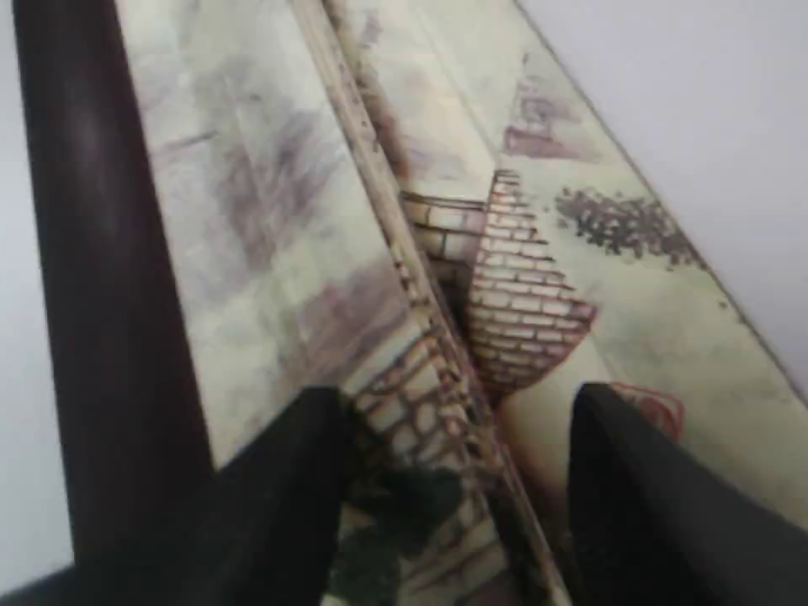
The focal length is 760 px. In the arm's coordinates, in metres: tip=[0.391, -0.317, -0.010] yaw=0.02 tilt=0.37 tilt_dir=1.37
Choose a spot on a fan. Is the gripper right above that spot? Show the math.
Fan: pixel (518, 287)
Spot straight below the gripper: (453, 442)
Error right in the image ≈ 0.013 m
Error up in the image ≈ 0.025 m
Image right, in the arm's axes = (cos(yaw), sin(yaw)) = (cos(0.02), sin(0.02)) = (1.000, 0.020)
Image up, in the arm's axes = (-sin(yaw), cos(yaw)) = (-0.020, 1.000)
Move = error right · image right + error up · image up = 0.013 · (1.000, 0.020) + 0.025 · (-0.020, 1.000) = (0.012, 0.025) m
Goal = tip + move = (0.391, -0.317) + (0.012, 0.025) = (0.403, -0.292) m
Distance to move = √(0.012² + 0.025²) = 0.028 m
Lined up (within 0.02 m)? 0.028 ≥ 0.02, so no
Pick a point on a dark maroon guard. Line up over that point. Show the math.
Dark maroon guard: pixel (98, 277)
Spot straight below the gripper: (453, 442)
Error right in the image ≈ -0.057 m
Error up in the image ≈ 0.027 m
Image right, in the arm's axes = (cos(yaw), sin(yaw)) = (cos(0.02), sin(0.02)) = (1.000, 0.020)
Image up, in the arm's axes = (-sin(yaw), cos(yaw)) = (-0.020, 1.000)
Move = error right · image right + error up · image up = -0.057 · (1.000, 0.020) + 0.027 · (-0.020, 1.000) = (-0.058, 0.026) m
Goal = tip + move = (0.391, -0.317) + (-0.058, 0.026) = (0.333, -0.291) m
Distance to move = √((-0.058)² + 0.026²) = 0.064 m
Lined up to begin with (within 0.02 m)? 0.064 ≥ 0.02, so no
